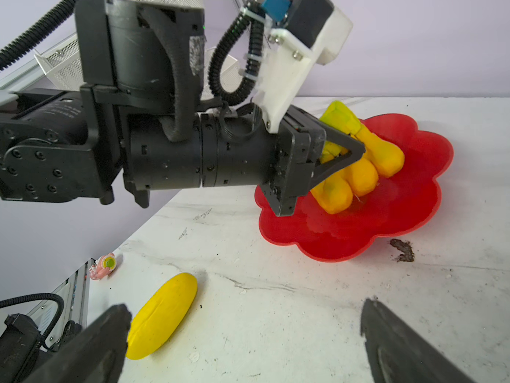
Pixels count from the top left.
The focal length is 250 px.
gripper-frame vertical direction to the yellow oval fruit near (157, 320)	down
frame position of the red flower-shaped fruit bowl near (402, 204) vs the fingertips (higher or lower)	higher
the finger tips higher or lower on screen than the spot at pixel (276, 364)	higher
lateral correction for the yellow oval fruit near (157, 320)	left
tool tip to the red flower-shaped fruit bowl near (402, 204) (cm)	27.3
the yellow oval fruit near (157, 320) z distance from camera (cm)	33.2
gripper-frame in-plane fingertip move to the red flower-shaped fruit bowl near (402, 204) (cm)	right 19.1; down 7.4
